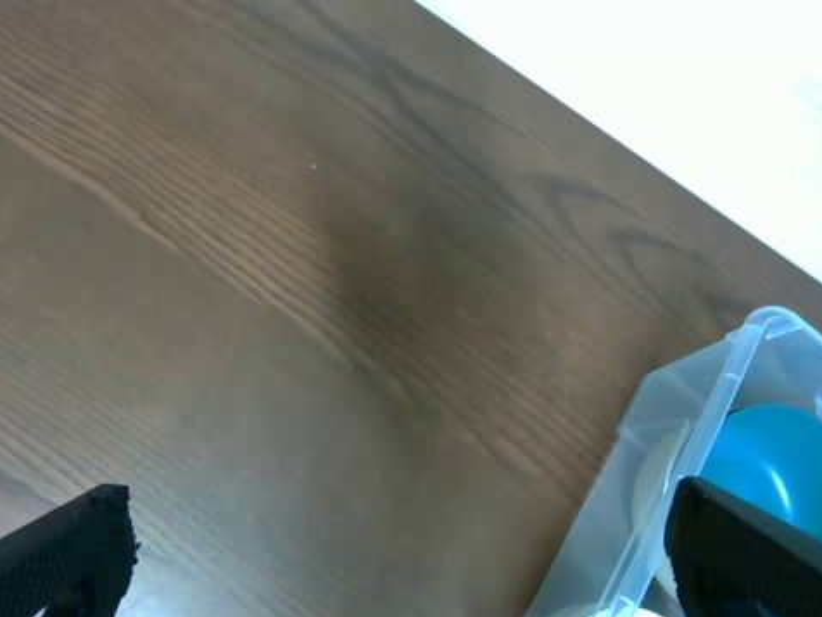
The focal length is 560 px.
the container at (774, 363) lateral offset from jaws:
Right 28.3 cm.
the container camera range:
40.6 cm.
